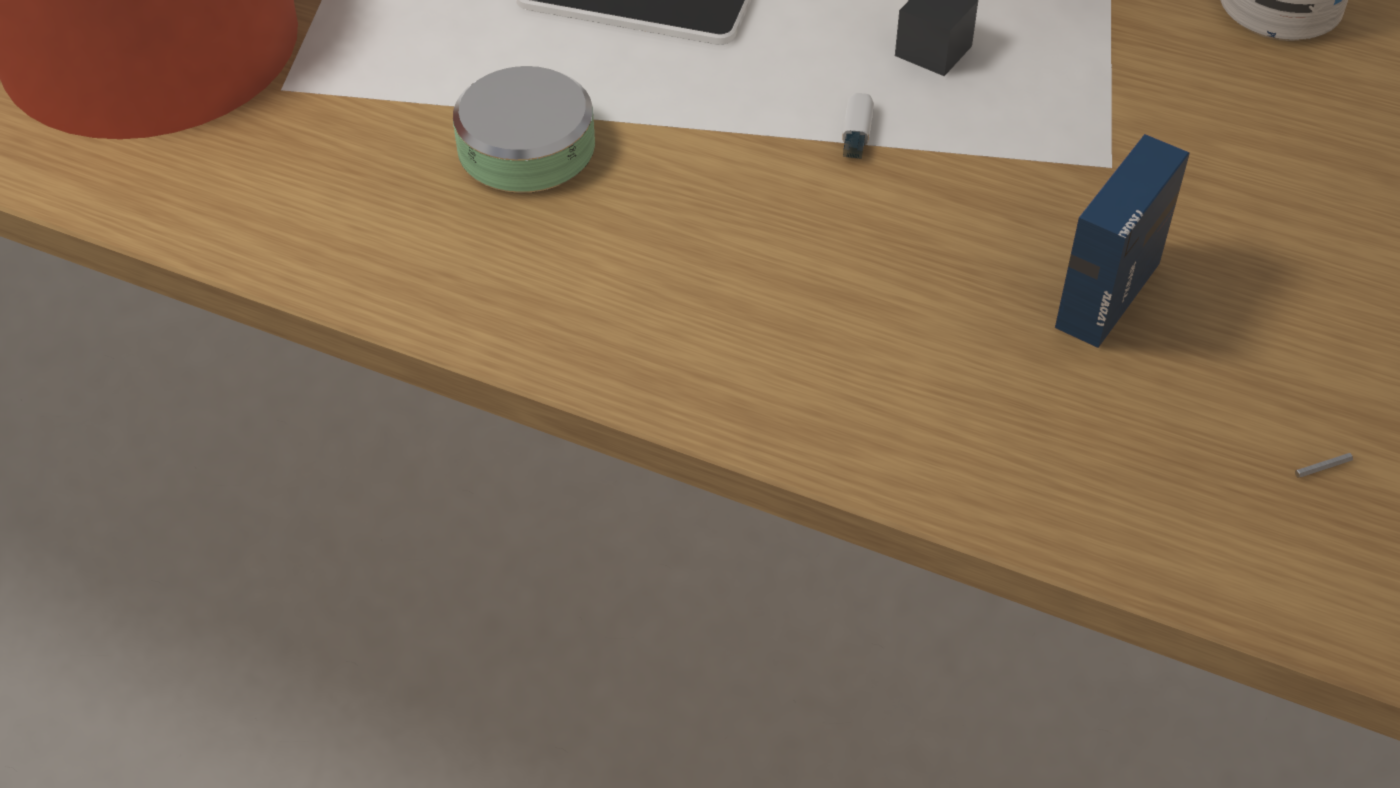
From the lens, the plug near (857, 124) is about 110.3 centimetres away.
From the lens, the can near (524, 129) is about 106.8 centimetres away.
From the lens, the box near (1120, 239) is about 93.6 centimetres away.
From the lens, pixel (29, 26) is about 105.3 centimetres away.
